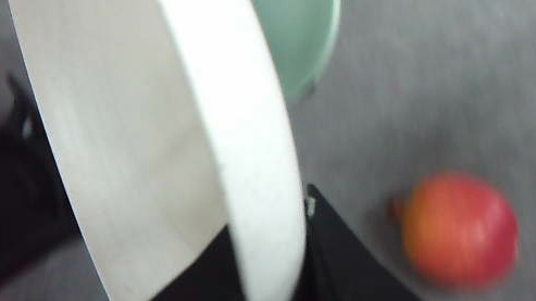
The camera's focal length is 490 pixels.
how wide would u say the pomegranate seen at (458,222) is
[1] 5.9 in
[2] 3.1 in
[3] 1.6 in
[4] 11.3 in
2
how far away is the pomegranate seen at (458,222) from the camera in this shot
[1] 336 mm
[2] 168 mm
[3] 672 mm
1
